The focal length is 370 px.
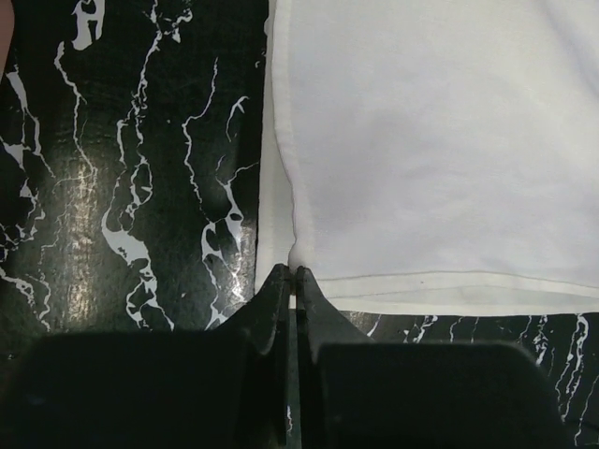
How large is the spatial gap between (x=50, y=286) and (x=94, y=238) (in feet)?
0.117

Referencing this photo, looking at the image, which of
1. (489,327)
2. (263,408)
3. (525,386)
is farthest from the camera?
(489,327)

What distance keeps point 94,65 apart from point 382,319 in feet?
0.789

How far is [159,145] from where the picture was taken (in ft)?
0.663

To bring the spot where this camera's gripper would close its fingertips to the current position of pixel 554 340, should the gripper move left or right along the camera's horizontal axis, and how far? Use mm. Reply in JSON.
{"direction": "right", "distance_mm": 238}

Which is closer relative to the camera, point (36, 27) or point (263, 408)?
point (263, 408)

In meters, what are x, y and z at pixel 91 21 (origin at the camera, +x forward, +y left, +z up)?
(0.181, 0.105, 0.104)

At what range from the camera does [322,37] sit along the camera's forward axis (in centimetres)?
20.1

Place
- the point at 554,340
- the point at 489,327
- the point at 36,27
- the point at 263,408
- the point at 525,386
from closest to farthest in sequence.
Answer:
the point at 525,386 → the point at 263,408 → the point at 36,27 → the point at 489,327 → the point at 554,340

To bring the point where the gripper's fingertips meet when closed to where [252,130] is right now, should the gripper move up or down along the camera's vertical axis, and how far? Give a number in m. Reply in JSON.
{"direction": "up", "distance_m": 0.077}

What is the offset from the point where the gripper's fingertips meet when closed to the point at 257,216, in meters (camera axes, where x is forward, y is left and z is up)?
(0.078, 0.025, 0.026)

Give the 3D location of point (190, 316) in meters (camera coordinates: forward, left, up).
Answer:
(0.226, 0.068, -0.055)

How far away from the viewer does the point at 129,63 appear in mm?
190

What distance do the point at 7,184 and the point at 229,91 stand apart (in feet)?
0.409

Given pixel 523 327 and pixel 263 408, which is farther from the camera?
pixel 523 327

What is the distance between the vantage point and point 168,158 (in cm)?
20.5

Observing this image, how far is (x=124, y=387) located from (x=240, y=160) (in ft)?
0.639

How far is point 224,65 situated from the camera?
8.04 inches

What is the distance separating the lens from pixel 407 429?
0.029m

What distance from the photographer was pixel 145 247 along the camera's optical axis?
8.26 inches

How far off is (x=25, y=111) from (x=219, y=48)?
0.104 metres

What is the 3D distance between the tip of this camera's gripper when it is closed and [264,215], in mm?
82

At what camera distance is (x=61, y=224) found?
19.4 centimetres

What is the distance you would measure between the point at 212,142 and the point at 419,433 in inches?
7.95

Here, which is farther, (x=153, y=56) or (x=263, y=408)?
(x=153, y=56)

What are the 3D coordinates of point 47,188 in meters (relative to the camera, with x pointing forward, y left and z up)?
(0.189, 0.133, 0.021)

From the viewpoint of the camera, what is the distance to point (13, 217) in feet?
0.614
